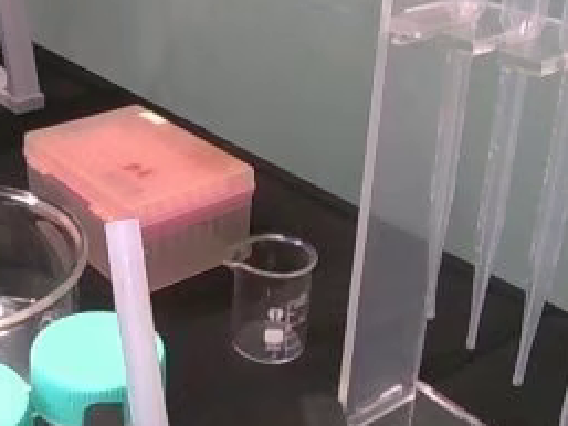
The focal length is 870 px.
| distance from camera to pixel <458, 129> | 31.2 cm |
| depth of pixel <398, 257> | 34.2 cm |
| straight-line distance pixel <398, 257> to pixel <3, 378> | 17.7 cm |
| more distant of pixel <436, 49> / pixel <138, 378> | pixel <436, 49> |
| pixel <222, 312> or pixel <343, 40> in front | pixel <222, 312> |
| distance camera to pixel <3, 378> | 20.5 cm |
